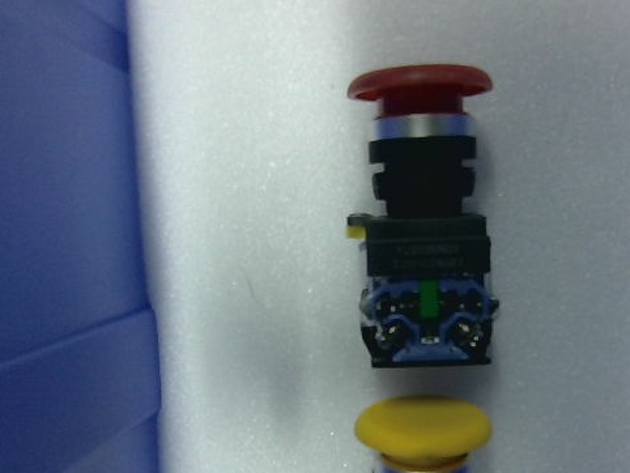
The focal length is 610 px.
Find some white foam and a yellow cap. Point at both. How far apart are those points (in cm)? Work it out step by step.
White foam: pixel (255, 171), depth: about 18.6 cm
Yellow cap: pixel (426, 430), depth: about 16.3 cm
Difference in the image plane: about 9.0 cm
Depth difference = 18.6 - 16.3 = 2.3 cm
Distance = sqrt(difference in the image plane^2 + depth difference^2) = sqrt(9.0^2 + 2.3^2) = 9.3 cm
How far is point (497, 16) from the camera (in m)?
0.180
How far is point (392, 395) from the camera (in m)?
0.192
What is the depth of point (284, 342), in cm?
19.1
